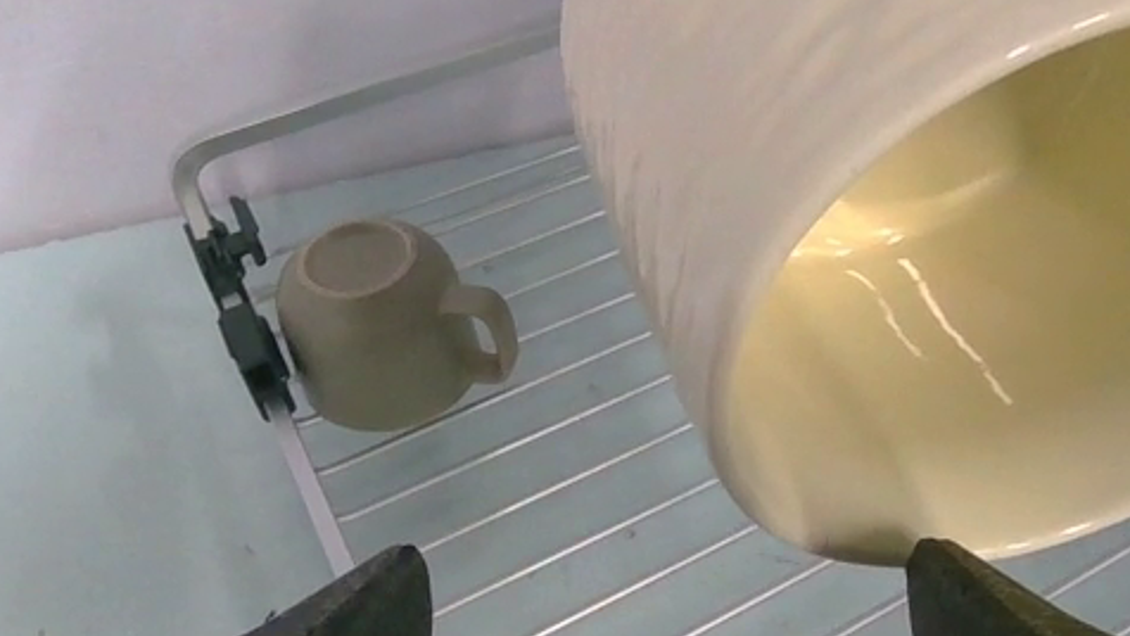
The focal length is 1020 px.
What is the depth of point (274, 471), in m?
0.410
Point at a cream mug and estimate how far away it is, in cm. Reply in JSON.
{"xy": [1021, 119], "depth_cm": 16.2}
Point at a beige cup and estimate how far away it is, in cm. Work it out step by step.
Pixel: (378, 309)
Edges: (359, 224), (432, 417)
Apparent size = sqrt((432 - 359)**2 + (417 - 224)**2) = 206 px
Physical size ~ 7.1 cm
Depth = focal length * physical size / apparent size = 1020 * 7.1 / 206 = 35.2 cm
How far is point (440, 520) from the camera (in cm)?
39.6
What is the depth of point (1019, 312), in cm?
16.3
